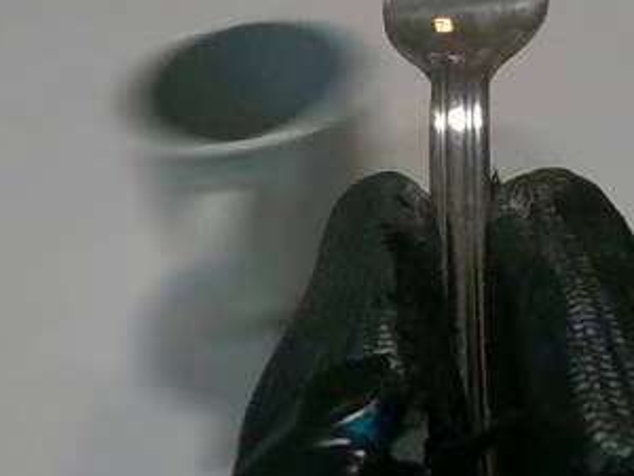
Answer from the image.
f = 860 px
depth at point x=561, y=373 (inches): 2.5
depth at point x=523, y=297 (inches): 2.9
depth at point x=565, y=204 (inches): 3.3
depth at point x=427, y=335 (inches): 2.7
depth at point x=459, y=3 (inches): 4.4
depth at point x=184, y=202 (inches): 9.7
